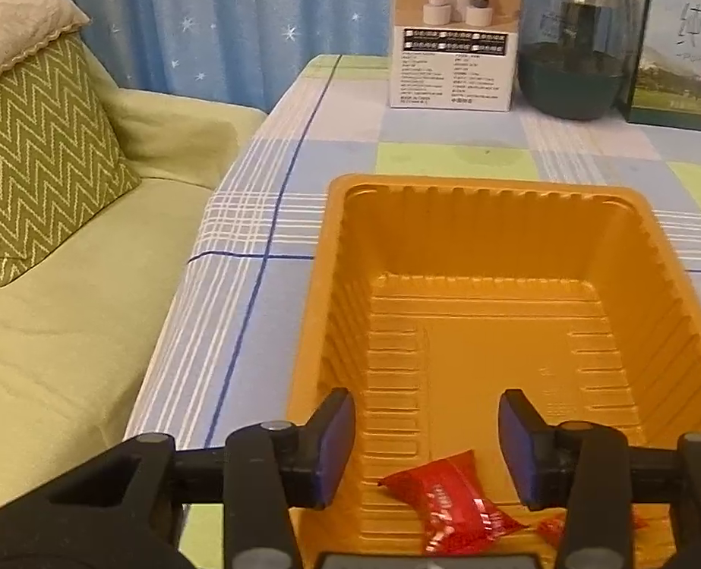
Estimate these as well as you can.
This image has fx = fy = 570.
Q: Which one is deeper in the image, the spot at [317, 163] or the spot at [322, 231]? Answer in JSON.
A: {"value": "spot at [317, 163]"}
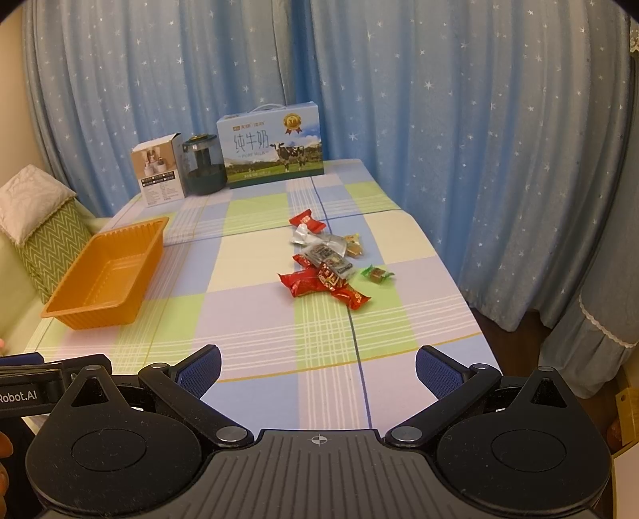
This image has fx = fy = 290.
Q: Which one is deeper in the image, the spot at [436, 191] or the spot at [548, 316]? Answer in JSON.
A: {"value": "spot at [548, 316]"}
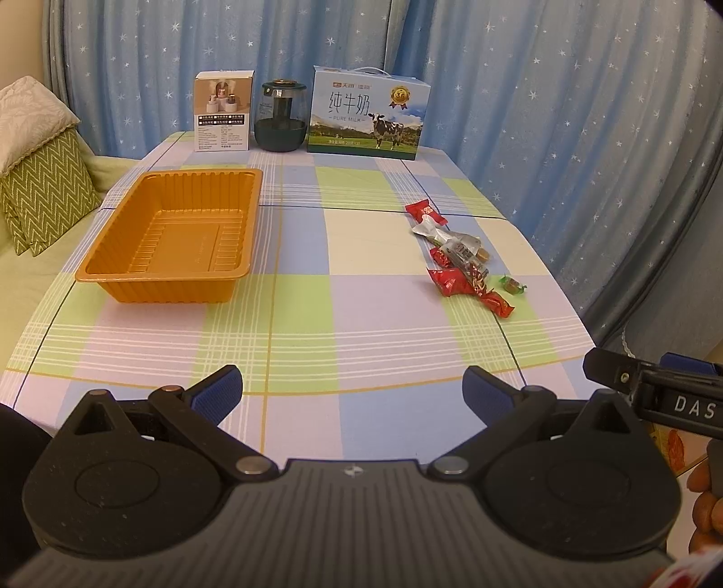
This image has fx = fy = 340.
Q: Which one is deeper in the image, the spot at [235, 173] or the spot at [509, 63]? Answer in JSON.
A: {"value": "spot at [509, 63]"}
